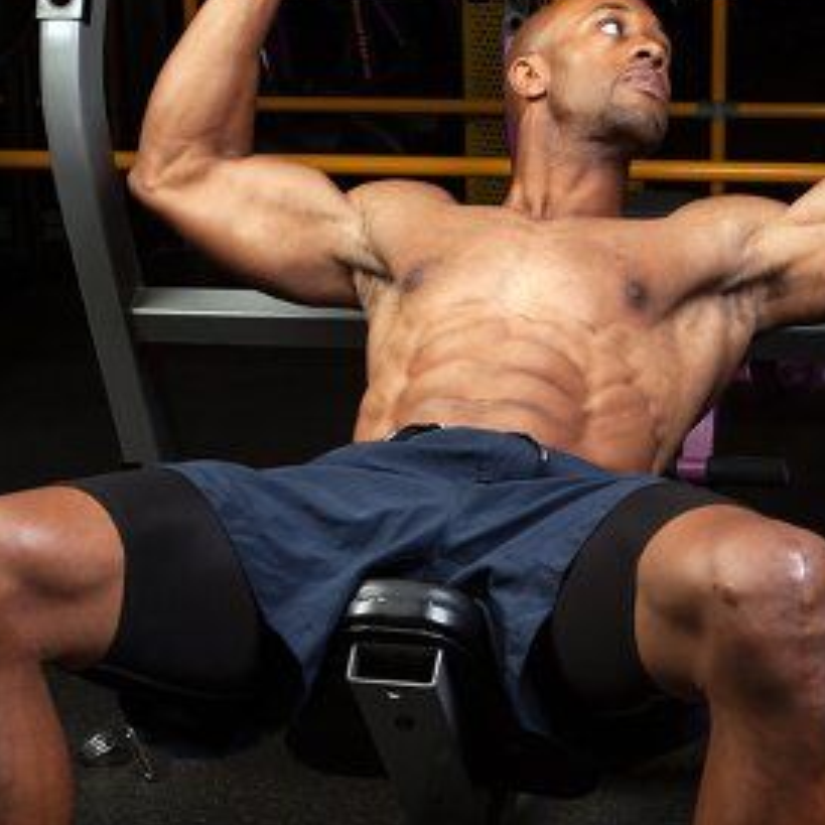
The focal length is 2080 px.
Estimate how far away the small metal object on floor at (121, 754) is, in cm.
236.7
